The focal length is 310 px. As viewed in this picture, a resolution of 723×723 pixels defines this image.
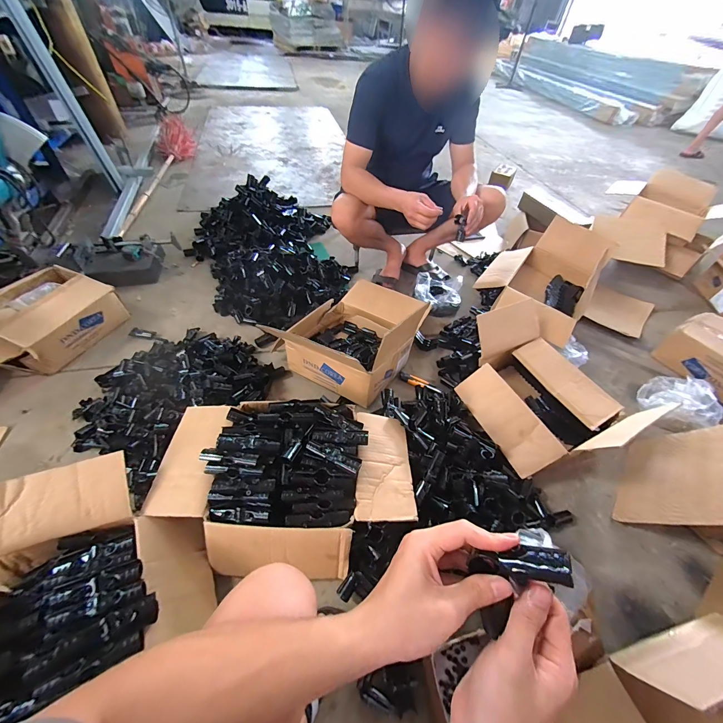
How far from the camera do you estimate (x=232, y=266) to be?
132.9 centimetres

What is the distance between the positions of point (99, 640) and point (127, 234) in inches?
65.85

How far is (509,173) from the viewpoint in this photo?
2312mm

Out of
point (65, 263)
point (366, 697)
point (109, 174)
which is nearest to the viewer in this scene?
point (366, 697)

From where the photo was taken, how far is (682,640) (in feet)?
1.798

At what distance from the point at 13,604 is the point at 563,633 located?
0.894 meters

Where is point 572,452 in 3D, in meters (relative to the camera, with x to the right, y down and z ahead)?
(0.554, 0.239, 0.823)

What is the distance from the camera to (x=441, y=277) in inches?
57.02

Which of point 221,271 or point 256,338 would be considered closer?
point 256,338

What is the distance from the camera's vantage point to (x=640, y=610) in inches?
27.37

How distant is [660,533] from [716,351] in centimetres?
74.7

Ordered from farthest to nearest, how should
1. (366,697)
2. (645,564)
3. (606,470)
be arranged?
(606,470)
(645,564)
(366,697)

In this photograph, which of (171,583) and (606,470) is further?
(606,470)

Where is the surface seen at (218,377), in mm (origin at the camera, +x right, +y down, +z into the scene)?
(-426, 49, 932)

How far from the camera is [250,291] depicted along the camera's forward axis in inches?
47.75

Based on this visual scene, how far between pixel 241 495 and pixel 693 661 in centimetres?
82.3

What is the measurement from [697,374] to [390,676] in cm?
141.5

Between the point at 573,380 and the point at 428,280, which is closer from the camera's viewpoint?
the point at 573,380

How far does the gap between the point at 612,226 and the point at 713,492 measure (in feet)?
5.261

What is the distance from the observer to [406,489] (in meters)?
0.721

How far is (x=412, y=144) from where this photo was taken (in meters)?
1.169

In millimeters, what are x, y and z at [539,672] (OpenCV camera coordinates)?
(139, 244, 246)

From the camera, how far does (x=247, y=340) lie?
1.137m
